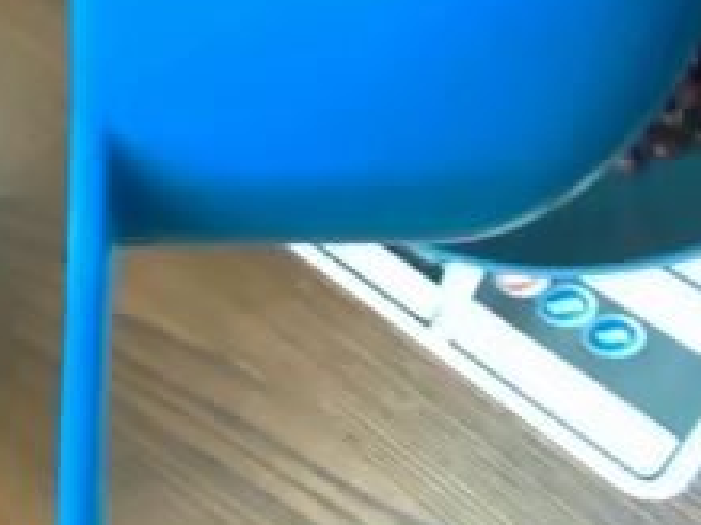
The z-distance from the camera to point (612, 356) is 29.8 centimetres.
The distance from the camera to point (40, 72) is 42.8 centimetres.
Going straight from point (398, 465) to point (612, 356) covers 9.0 centimetres.
